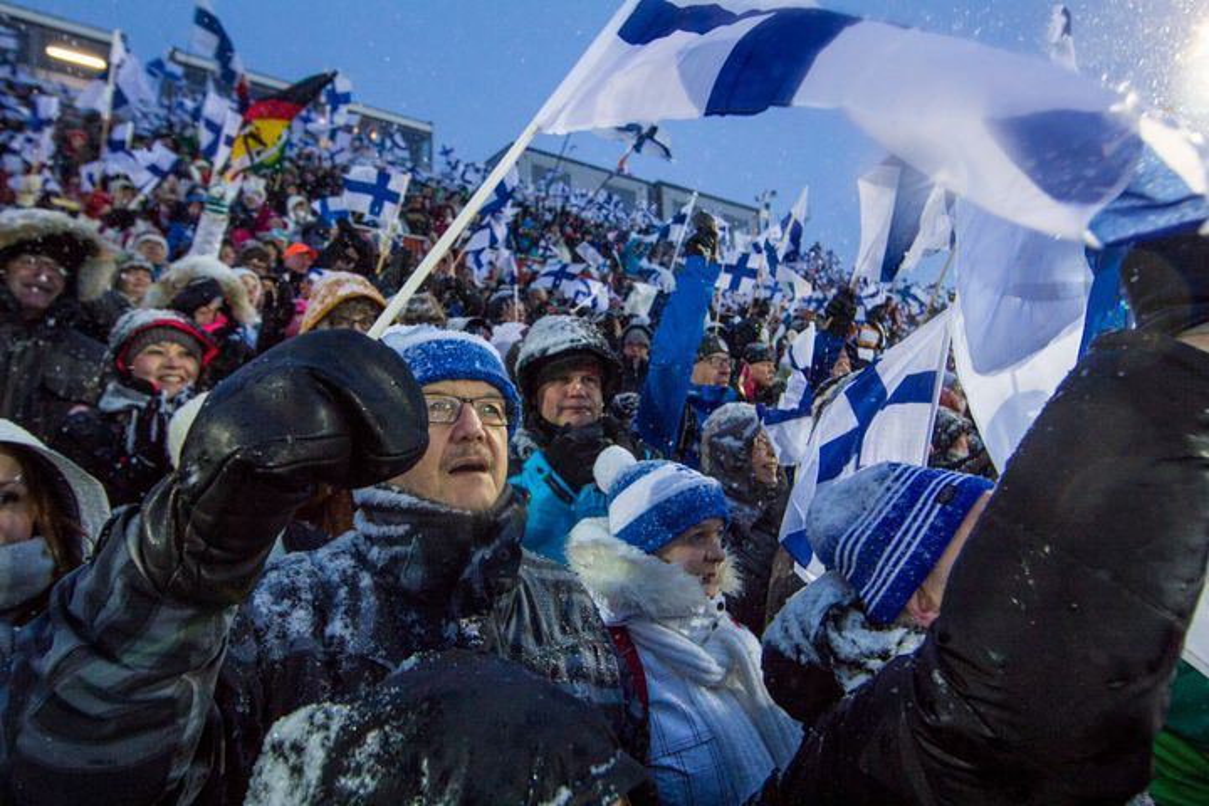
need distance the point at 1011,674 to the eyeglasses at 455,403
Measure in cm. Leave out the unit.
85.8
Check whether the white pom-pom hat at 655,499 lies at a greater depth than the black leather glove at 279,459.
Yep
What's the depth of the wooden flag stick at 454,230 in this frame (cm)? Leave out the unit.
109.1
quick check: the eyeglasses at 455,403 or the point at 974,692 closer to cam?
point at 974,692
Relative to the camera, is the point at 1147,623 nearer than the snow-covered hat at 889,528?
Yep
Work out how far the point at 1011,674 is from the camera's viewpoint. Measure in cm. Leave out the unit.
59.2
